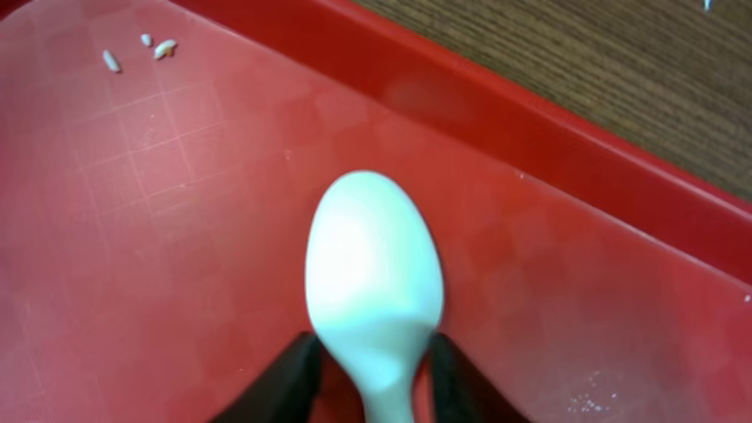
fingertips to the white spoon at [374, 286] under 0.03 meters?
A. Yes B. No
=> A. Yes
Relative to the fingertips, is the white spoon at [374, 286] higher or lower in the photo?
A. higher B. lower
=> A. higher
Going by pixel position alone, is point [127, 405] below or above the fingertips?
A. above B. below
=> B. below
